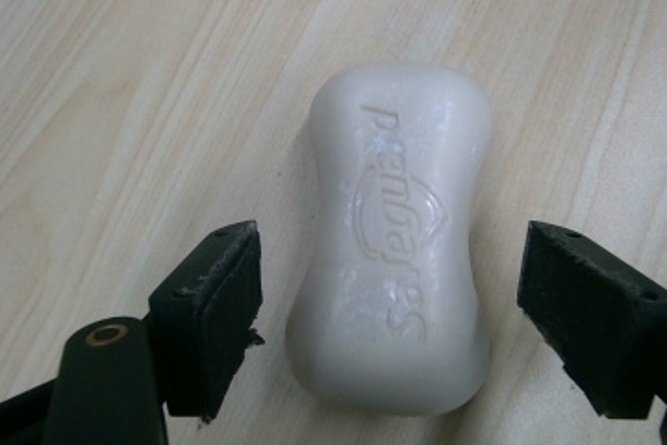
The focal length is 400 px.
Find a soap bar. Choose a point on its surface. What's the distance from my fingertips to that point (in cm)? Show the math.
Where the fingertips would meet: pixel (390, 249), depth ≈ 11.4 cm
Soap bar: pixel (386, 347), depth ≈ 9.1 cm
Ahead = object depth - fingertip depth = 9.1 - 11.4 = -2.3 cm
Right of the fingertips ≈ -0.3 cm
Down from the fingertips ≈ 2.1 cm
Total distance = √(ahead² + right² + down²) = √((-2.3)² + (-0.3)² + 2.1²) = 3.1 cm
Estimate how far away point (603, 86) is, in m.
0.130
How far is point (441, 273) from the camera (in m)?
0.094
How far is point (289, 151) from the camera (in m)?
0.135
